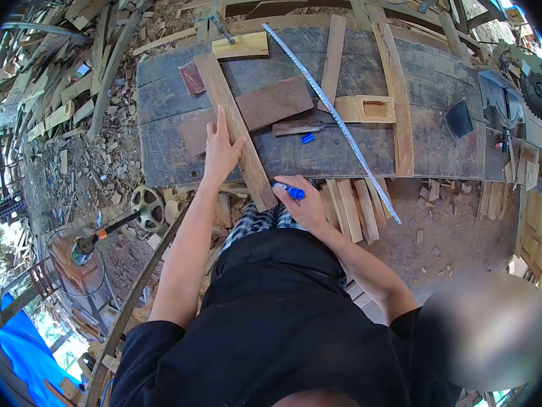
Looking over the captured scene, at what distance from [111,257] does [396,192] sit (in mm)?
2695

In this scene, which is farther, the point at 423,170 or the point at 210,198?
the point at 423,170

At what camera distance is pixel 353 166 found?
0.498 metres

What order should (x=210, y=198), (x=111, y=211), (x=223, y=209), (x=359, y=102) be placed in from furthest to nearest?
(x=111, y=211)
(x=223, y=209)
(x=359, y=102)
(x=210, y=198)

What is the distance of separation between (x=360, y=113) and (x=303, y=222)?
280mm

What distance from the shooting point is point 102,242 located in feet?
5.169

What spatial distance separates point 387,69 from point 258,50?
0.333 meters

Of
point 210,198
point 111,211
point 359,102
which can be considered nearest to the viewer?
point 210,198

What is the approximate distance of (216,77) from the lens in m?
0.404

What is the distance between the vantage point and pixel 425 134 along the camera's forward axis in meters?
0.443

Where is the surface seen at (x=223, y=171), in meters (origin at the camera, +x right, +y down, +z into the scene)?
(-0.088, -0.059, 0.374)

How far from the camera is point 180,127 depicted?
469mm

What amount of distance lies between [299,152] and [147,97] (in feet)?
1.603

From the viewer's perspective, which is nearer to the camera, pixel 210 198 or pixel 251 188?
pixel 210 198

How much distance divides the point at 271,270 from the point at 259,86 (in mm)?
423

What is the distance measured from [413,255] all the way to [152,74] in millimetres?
1902

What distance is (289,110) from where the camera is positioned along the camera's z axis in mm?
433

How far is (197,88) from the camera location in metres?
0.460

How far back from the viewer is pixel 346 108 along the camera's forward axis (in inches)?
16.99

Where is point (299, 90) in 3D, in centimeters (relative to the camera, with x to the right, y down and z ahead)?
(6.5, -25.2, 41.5)

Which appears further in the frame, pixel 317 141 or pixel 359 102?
pixel 317 141

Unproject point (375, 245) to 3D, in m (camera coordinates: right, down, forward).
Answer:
(0.744, 0.301, 1.334)

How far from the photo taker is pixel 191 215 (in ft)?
1.087
